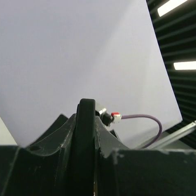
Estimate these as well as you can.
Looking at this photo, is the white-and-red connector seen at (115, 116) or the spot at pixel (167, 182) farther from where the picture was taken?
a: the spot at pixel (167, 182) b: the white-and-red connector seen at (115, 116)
b
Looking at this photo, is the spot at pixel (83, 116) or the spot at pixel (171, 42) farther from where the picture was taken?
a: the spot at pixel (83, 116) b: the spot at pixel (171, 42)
b
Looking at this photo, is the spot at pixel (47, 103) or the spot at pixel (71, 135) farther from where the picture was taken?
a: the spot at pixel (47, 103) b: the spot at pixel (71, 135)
a
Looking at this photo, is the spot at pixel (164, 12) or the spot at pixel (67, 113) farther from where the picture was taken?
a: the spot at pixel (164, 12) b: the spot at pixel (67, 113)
a
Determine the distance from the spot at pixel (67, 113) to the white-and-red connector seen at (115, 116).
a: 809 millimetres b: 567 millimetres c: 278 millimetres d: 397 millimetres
b
